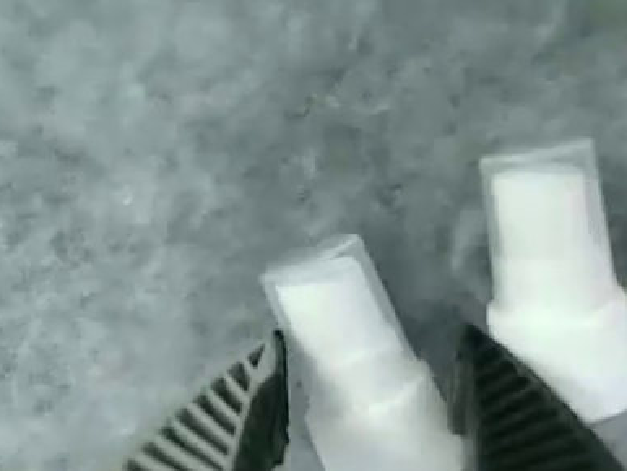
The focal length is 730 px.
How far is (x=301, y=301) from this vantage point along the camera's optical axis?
0.363ft

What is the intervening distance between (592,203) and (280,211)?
0.160 ft

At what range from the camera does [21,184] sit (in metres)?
0.12

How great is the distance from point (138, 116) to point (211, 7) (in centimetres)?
2.0

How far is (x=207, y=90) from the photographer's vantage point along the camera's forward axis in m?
0.12

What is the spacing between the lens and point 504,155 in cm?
11.6

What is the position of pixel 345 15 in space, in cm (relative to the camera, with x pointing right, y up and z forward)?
(0.5, 3.3, 11.3)

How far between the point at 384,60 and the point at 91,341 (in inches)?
2.60

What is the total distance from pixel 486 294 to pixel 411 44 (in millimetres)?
43

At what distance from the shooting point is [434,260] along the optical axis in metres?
0.12

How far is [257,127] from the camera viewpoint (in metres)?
0.12

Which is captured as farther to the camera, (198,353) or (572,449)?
(198,353)

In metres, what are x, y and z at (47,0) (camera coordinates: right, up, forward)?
(-0.038, 0.034, 0.113)

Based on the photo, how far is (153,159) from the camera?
0.12 metres

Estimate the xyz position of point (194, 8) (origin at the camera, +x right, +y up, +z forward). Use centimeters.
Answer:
(-1.8, 3.3, 11.3)

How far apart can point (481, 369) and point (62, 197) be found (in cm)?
7.1

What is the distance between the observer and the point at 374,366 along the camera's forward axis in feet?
0.37

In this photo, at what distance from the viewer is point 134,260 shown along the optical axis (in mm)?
121

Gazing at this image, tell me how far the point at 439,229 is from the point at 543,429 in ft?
0.12
